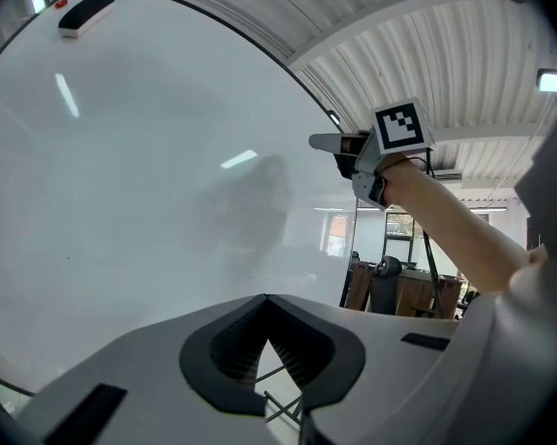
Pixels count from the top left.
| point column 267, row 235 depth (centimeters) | 31 |
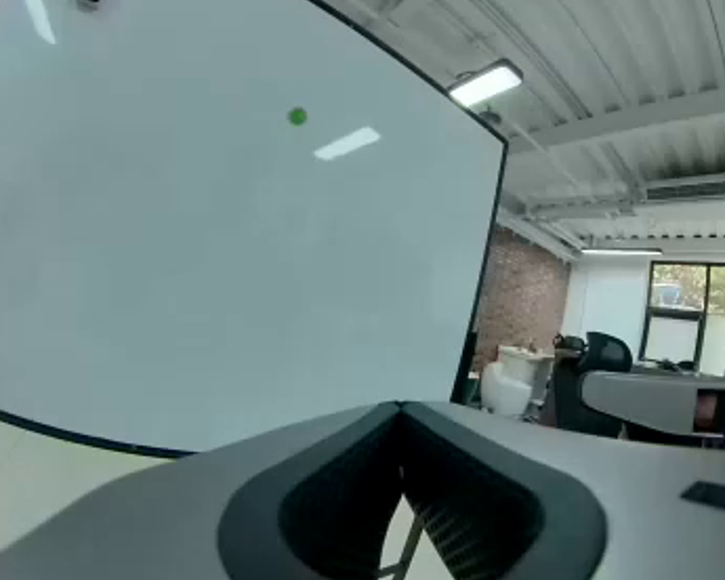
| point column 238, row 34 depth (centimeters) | 45 |
